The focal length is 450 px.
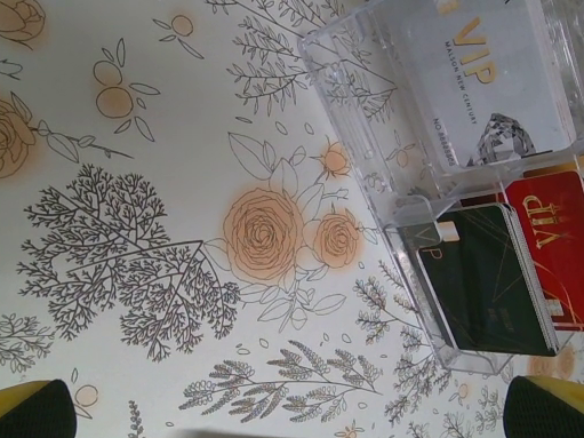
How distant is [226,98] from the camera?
18.4cm

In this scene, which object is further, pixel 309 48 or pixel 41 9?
pixel 309 48

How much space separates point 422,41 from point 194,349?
163mm

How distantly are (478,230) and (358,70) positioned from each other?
0.323 feet

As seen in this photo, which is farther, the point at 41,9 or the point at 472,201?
the point at 472,201

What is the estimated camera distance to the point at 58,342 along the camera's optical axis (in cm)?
14.3

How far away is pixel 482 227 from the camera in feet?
0.684

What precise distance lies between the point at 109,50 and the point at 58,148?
4.0cm

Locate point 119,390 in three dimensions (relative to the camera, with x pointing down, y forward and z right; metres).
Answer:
(0.061, 0.154, -0.061)

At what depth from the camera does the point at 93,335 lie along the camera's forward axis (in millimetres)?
149

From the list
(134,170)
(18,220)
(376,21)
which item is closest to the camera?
(18,220)

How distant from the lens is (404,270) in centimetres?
24.0

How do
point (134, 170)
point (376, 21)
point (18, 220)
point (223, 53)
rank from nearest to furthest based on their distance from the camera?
point (18, 220), point (134, 170), point (223, 53), point (376, 21)

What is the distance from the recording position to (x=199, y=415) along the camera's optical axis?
171 mm

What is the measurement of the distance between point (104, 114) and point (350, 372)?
0.160m

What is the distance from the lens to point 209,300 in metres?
0.175

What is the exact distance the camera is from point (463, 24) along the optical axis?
0.617 feet

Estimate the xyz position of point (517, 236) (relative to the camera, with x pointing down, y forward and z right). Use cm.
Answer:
(0.8, 20.6, 10.3)

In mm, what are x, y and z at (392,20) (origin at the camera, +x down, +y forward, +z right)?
(-87, 200, 44)

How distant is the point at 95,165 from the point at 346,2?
14.9cm

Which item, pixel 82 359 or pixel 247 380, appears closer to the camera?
pixel 82 359

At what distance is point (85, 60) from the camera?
0.152 metres

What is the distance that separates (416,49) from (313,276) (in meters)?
0.112
